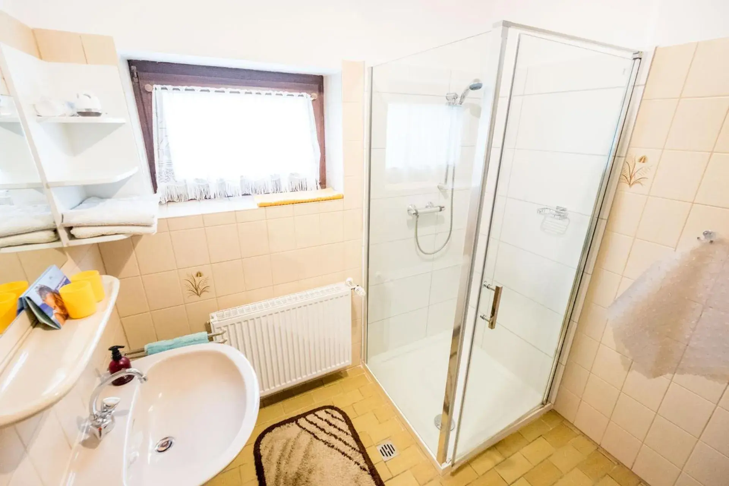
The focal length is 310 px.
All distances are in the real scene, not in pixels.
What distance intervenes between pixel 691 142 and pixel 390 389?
181 cm

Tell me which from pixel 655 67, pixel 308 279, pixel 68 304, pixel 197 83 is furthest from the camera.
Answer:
pixel 308 279

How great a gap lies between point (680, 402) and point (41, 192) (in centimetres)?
238

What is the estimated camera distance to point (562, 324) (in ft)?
5.50

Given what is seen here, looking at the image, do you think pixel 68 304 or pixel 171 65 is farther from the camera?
pixel 171 65

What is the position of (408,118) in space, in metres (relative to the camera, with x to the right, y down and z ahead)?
(0.22, -0.63, 1.58)

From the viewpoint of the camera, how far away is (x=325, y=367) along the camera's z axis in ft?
6.22

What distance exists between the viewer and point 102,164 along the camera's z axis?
119cm

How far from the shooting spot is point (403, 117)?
158cm

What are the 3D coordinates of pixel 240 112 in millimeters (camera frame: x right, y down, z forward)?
(-599, -628, 1515)

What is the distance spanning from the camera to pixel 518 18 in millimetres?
1697

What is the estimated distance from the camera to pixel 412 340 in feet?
6.78

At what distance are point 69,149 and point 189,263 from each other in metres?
0.59

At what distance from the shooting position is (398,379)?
77.3 inches

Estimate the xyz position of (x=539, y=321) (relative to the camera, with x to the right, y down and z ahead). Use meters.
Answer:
(0.98, 0.44, 1.76)

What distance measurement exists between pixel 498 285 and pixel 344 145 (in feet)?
3.28

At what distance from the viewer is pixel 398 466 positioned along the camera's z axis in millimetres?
1542

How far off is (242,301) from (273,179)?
2.17 ft

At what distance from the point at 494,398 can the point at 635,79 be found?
1.67 metres

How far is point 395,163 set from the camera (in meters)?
1.68

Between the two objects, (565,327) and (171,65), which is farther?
(565,327)

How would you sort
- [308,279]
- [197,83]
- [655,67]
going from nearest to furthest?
[655,67] < [197,83] < [308,279]

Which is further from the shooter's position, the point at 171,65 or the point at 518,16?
the point at 518,16
